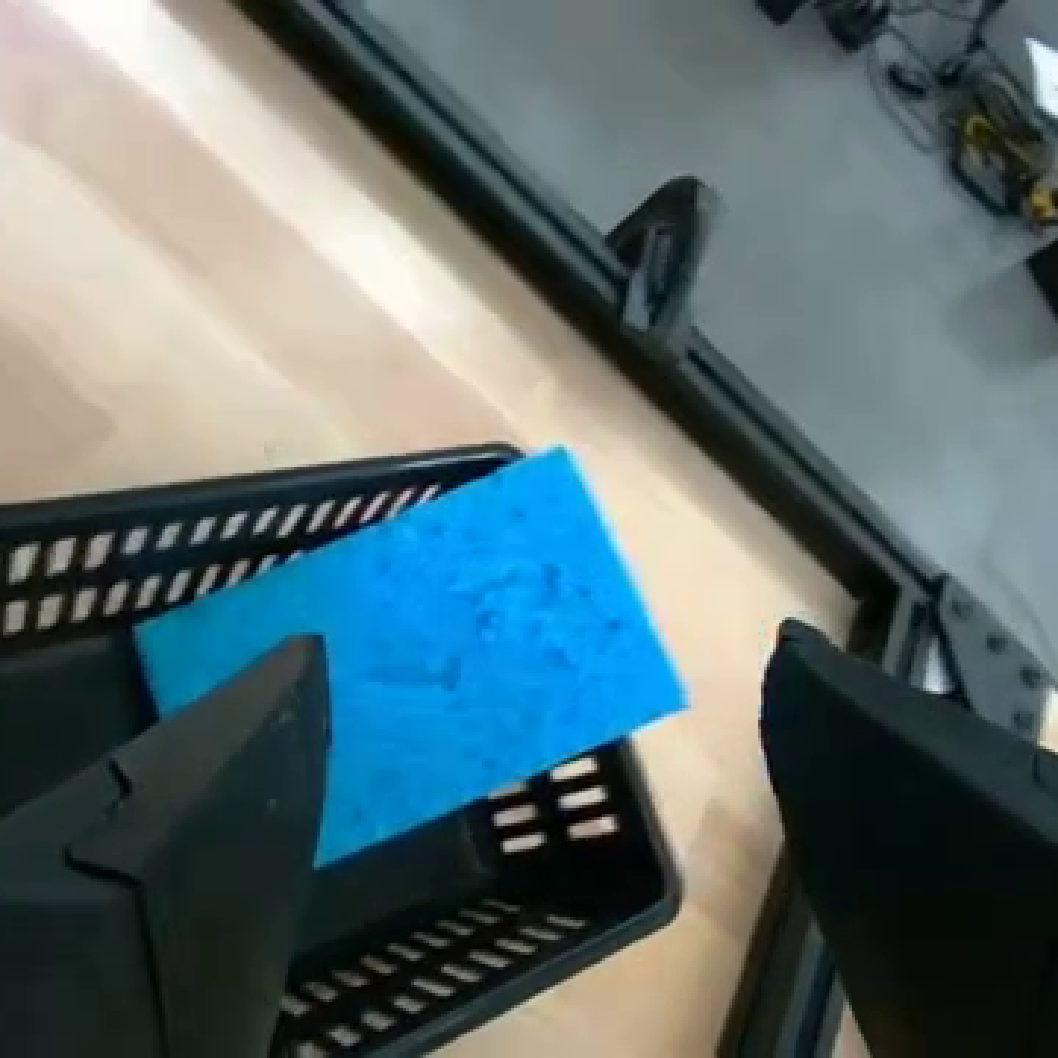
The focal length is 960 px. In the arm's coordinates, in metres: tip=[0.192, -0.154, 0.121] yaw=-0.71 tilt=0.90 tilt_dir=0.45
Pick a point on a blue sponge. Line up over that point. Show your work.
Blue sponge: at (421, 648)
Where the gripper would land: (247, 835)
Offset right in the picture ≈ 0.022 m
Offset up in the picture ≈ 0.035 m
Picture right, in the arm's axes = (cos(yaw), sin(yaw)) = (cos(-0.71), sin(-0.71)) = (0.758, -0.652)
Picture up, in the arm's axes = (-sin(yaw), cos(yaw)) = (0.652, 0.758)
Move = offset right * picture right + offset up * picture up = 0.022 * (0.758, -0.652) + 0.035 * (0.652, 0.758) = (0.039, 0.012) m
Goal = tip + move = (0.192, -0.154) + (0.039, 0.012) = (0.231, -0.142) m
Distance to move = sqrt(0.039^2 + 0.012^2) = 0.041 m
Lined up to begin with (within 0.02 m)? 0.041 >= 0.02, so no
